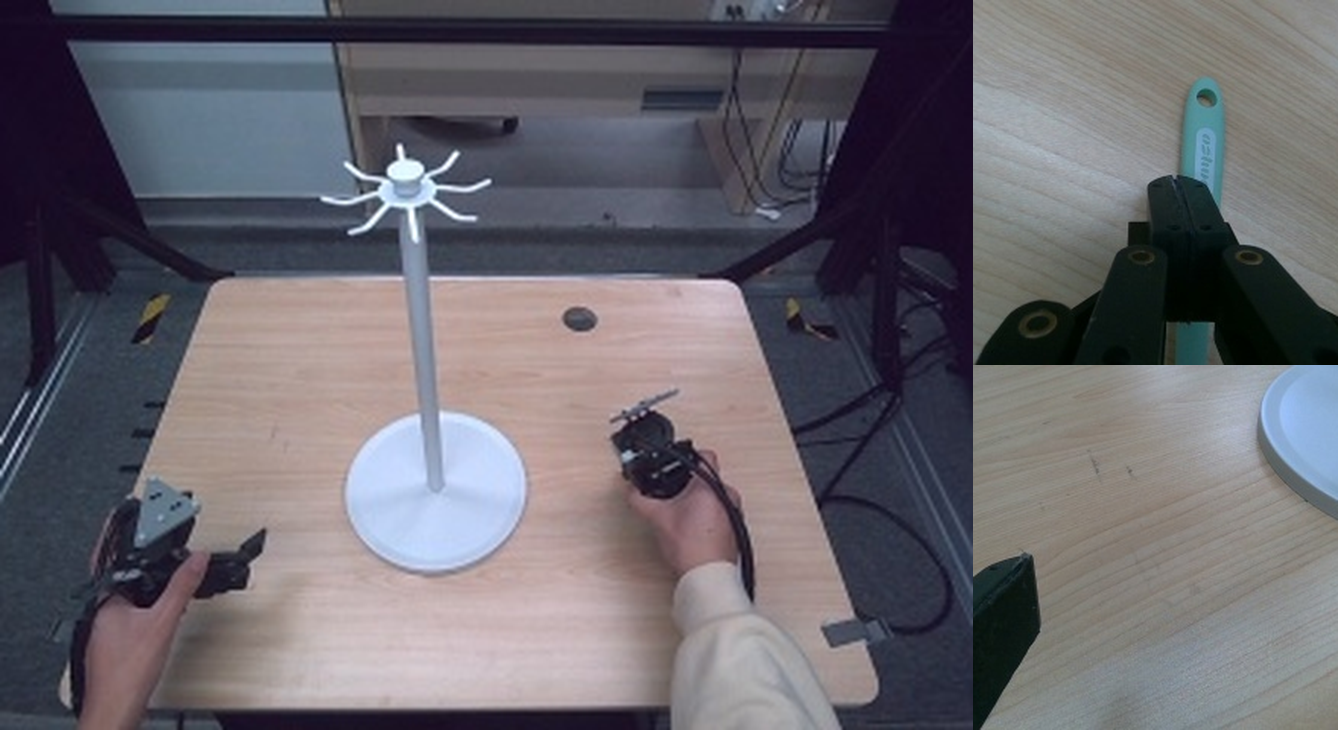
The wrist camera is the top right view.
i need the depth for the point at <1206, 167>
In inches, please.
4
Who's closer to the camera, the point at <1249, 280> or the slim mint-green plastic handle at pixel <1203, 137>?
point at <1249, 280>
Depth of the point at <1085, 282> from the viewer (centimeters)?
11
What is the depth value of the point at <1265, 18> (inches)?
5
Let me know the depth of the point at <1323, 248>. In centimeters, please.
12
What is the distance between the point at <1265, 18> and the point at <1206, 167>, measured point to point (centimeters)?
8
